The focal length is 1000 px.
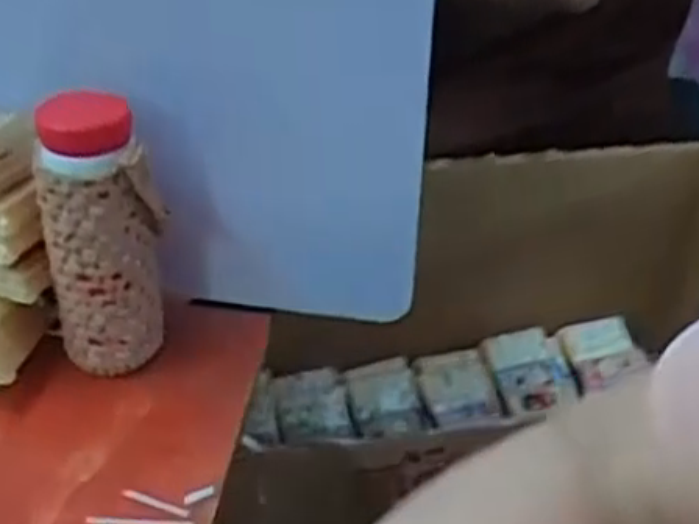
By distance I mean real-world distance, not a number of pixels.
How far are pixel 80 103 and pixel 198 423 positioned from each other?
7.30 inches

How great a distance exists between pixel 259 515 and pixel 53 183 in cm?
27.6

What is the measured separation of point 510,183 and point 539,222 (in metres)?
0.078

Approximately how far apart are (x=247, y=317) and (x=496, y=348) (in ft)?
1.815

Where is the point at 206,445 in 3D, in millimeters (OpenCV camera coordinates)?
(-76, 98, 537)

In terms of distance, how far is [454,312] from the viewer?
3.728ft

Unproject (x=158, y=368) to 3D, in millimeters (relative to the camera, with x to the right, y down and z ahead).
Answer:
(-113, 63, 598)

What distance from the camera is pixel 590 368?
3.708ft

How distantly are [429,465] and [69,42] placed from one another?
37.8 cm

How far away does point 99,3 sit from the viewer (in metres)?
0.467

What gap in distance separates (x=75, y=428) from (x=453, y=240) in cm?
59.0

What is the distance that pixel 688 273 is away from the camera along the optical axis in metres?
1.215

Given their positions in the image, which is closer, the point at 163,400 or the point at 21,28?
the point at 21,28

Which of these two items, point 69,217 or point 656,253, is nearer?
point 69,217

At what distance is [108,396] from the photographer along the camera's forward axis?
0.577 m

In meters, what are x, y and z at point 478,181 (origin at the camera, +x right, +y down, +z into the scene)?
(0.133, -0.083, 1.031)

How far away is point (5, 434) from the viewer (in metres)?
0.544

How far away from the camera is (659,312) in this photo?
1.220 metres

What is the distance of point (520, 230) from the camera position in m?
1.100

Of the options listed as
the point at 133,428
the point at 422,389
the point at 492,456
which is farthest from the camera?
the point at 422,389

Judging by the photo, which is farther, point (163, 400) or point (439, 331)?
point (439, 331)

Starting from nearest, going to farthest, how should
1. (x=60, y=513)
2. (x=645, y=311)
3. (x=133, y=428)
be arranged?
(x=60, y=513) < (x=133, y=428) < (x=645, y=311)

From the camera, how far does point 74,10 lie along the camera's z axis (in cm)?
48.3
